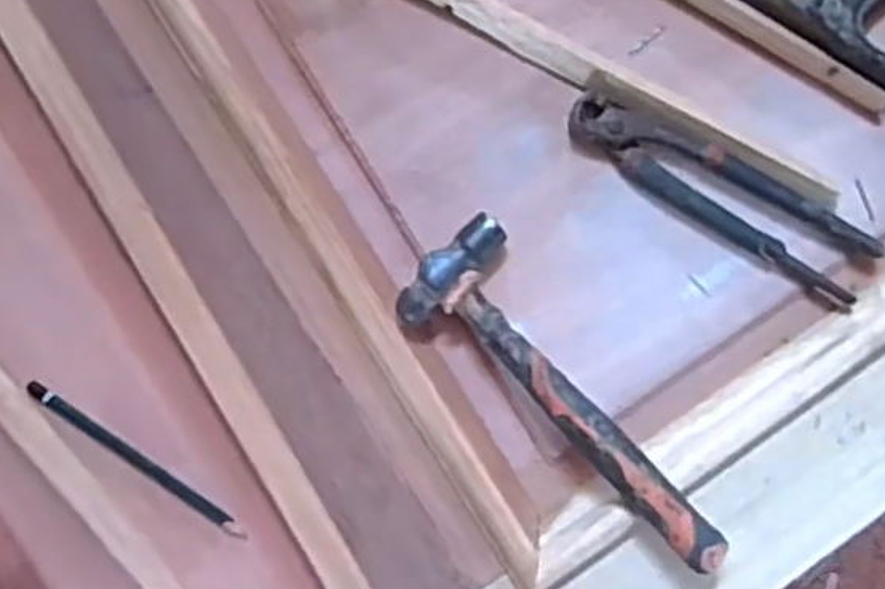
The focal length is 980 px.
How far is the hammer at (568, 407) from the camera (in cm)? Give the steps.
Opposite edges: (463, 225), (713, 574)
Physical span parallel to the image plane ≈ 25.7 cm
Span in the image = √((713 - 463)² + (574 - 225)²) = 429 px
Distance from the camera = focal length · physical span / span in the image = 980 · 25.7 / 429 = 58.7 cm
